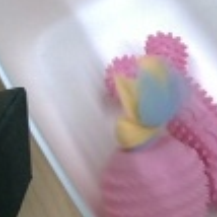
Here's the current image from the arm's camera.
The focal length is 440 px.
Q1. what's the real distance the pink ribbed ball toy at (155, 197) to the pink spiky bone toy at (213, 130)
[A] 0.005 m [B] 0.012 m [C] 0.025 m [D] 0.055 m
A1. D

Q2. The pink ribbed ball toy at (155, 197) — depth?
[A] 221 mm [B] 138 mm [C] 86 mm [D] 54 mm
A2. A

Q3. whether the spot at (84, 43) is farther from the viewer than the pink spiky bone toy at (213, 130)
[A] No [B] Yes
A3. B

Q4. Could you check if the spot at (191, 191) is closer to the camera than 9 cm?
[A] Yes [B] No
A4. B

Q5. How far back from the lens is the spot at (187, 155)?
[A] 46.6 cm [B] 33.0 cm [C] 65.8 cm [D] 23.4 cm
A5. D

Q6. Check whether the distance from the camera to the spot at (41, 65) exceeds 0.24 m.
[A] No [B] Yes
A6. B

